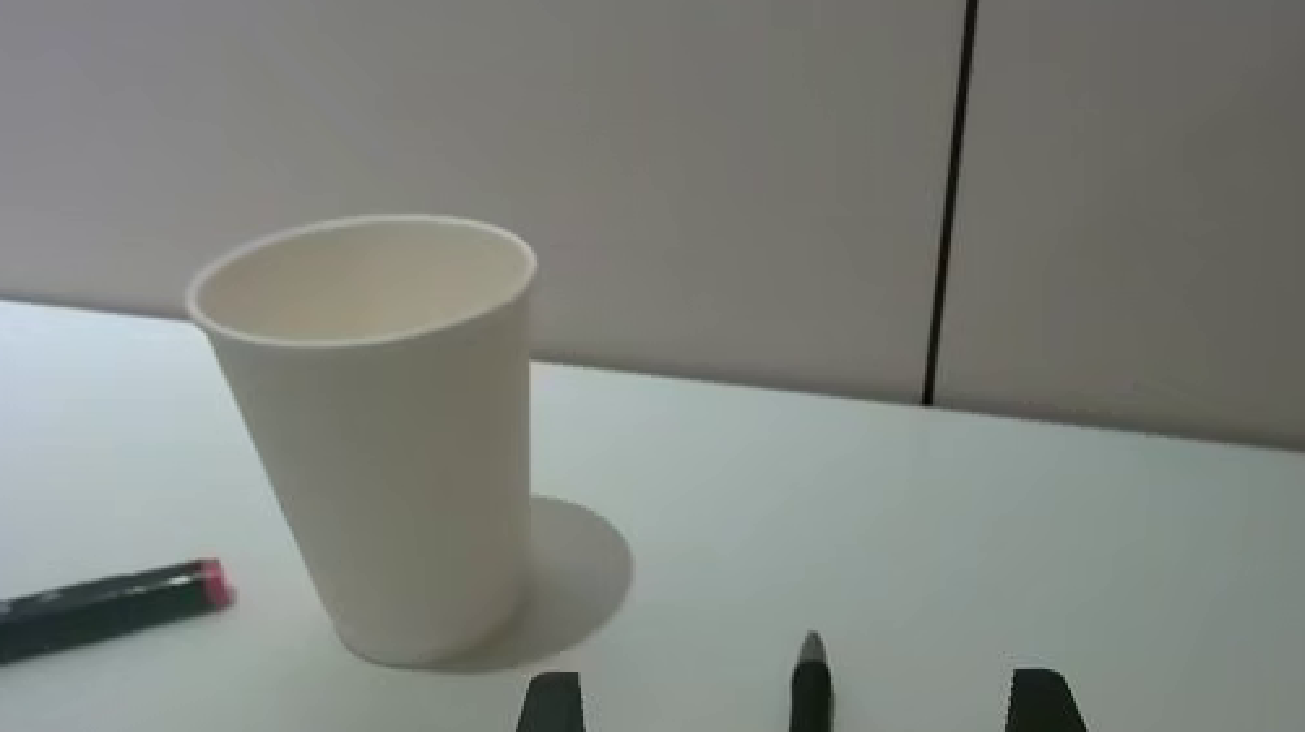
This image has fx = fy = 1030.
object width the cup (centimetres) ... 7.4
the cup max extent (centimetres) ... 12.8
the cup distance from viewpoint (centimetres) ... 30.6
